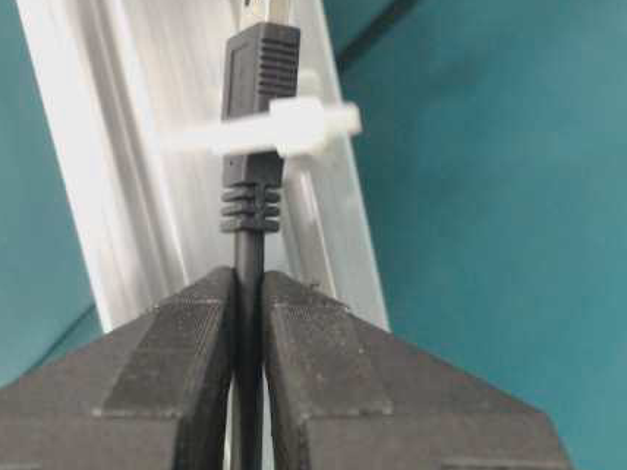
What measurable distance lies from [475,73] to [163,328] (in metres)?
0.140

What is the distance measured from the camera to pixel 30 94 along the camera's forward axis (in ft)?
0.665

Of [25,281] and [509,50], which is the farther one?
[509,50]

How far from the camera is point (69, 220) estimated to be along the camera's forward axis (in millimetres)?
202

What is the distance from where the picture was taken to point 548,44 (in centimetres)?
23.6

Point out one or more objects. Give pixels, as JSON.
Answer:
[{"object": "USB cable", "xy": [251, 242]}, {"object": "USB plug", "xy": [264, 13]}]

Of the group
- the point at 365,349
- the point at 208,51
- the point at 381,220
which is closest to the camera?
the point at 365,349

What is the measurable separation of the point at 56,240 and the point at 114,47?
0.044 m

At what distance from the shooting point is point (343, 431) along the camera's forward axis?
8.0 centimetres

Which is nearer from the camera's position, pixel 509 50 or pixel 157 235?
pixel 157 235

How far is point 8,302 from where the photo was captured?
0.199m

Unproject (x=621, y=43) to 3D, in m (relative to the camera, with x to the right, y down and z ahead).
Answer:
(0.077, -0.048, 0.239)

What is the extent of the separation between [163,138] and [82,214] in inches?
0.91

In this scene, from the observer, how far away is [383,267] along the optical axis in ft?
0.749

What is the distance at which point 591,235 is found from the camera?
24.0cm

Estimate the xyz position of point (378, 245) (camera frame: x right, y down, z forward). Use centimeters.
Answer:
(1.6, 0.2, 22.8)

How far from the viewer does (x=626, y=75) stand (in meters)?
0.241

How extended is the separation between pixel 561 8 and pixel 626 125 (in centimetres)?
3.4
